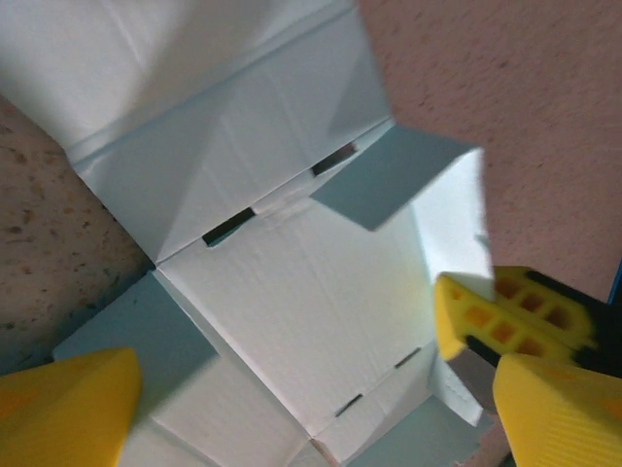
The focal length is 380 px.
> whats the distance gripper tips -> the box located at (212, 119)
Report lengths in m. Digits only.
0.088
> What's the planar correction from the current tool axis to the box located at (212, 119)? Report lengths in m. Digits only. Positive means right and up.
-0.036, 0.049
